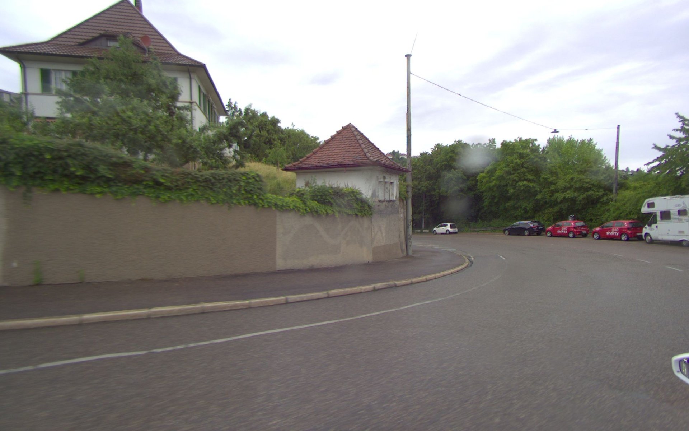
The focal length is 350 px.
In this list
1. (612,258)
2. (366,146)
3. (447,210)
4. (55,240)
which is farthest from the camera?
(447,210)

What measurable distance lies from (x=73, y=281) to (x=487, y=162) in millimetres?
47049

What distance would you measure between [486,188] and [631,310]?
44.2 meters

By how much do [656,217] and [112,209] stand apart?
29.1 metres

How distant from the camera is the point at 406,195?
19.4m

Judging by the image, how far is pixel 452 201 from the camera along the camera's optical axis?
50032 mm

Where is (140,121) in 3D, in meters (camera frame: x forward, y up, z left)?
(11.78, 3.10, 6.90)

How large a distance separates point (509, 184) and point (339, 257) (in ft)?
120

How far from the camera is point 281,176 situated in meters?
19.3

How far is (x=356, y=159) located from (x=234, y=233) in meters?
6.42

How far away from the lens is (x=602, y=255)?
1702cm

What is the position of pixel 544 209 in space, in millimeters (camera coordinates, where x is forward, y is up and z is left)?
(39887, 885, -22313)

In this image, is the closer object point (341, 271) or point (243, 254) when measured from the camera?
point (243, 254)

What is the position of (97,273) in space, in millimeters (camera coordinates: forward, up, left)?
(7199, -1080, 5090)

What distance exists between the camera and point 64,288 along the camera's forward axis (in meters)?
6.66

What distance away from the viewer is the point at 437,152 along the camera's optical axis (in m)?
58.0

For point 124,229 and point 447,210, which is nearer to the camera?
point 124,229

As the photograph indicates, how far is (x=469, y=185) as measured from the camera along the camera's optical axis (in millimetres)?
49533

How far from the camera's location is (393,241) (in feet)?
55.1

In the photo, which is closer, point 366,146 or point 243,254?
point 243,254

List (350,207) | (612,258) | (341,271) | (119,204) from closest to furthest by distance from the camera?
(119,204)
(341,271)
(350,207)
(612,258)

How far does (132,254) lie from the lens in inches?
299

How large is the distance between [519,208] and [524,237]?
1095 cm
